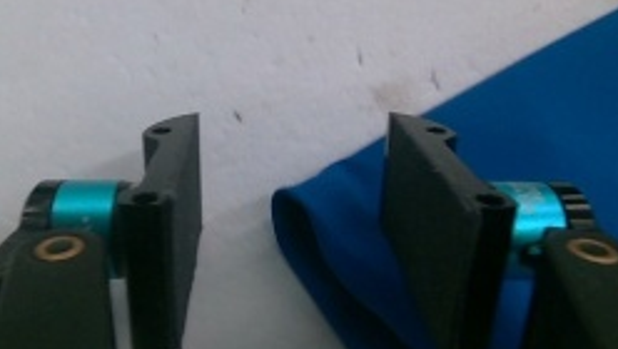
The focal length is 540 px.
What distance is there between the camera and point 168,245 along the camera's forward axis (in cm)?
7.1

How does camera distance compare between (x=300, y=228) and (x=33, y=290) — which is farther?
(x=300, y=228)

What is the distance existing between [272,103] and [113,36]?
0.04 m

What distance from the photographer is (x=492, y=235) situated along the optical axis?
0.07 m

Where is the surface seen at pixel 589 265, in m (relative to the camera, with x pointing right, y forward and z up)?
(0.035, 0.072, -0.011)

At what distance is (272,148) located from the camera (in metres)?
0.12

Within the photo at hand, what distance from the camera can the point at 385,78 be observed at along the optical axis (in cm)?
14.3

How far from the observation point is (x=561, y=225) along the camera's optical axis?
85 mm

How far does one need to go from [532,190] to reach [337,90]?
60mm

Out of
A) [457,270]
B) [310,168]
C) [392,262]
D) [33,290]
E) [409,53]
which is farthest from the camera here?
[409,53]

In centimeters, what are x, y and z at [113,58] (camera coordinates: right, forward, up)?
(-4.6, 12.2, 2.7)

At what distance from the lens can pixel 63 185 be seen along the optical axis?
0.259 feet

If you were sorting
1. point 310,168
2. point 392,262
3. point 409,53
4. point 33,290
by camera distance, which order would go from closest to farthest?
point 33,290 < point 392,262 < point 310,168 < point 409,53

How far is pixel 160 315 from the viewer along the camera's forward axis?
74 mm

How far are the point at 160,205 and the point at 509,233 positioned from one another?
0.152 ft

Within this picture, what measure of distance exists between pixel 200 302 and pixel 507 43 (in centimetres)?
11.5

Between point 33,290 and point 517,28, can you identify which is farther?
point 517,28

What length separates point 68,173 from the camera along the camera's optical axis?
10.7 centimetres

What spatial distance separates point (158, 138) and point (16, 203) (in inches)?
1.48

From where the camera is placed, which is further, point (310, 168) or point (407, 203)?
point (310, 168)

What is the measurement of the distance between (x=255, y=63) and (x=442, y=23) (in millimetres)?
59

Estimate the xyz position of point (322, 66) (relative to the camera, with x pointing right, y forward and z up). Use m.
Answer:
(0.003, 0.138, 0.028)

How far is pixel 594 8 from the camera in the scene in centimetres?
18.1
